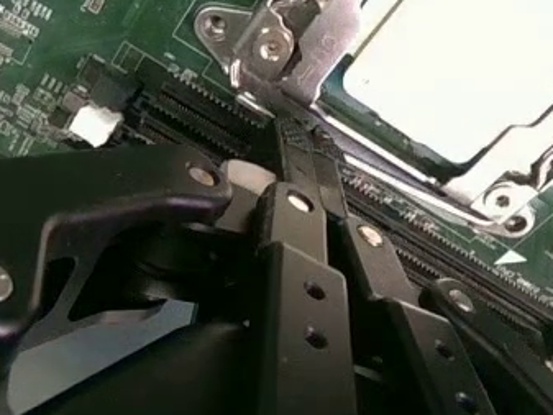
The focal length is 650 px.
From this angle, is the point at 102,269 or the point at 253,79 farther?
the point at 253,79

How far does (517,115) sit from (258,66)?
60mm

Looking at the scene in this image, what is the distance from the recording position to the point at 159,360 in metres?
0.077

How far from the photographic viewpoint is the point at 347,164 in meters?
0.165

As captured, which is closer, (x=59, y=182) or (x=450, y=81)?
(x=59, y=182)

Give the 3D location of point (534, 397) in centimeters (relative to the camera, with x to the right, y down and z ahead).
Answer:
(3.9, 2.9, 10.2)

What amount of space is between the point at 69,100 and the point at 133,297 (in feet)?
0.223

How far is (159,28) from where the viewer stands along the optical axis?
147 millimetres

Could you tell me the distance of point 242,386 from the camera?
0.077 meters

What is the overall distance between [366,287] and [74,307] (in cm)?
4.7

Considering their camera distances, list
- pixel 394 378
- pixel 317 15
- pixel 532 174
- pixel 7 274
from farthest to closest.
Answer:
pixel 532 174
pixel 317 15
pixel 394 378
pixel 7 274

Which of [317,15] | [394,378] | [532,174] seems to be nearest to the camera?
[394,378]

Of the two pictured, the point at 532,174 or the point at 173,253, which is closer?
the point at 173,253

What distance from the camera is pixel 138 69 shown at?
151 millimetres

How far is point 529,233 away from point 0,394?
0.145 metres

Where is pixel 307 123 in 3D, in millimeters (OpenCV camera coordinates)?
(7, -20, 156)

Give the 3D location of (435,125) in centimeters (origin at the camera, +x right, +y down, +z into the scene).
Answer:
(3.6, -1.9, 15.0)

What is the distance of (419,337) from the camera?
0.311ft

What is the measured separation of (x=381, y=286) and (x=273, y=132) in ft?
0.173

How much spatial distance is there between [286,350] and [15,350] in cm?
3.1

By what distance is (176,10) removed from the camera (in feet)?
0.472

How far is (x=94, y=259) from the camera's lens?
9.4 centimetres

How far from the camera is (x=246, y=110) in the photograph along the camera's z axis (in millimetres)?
157
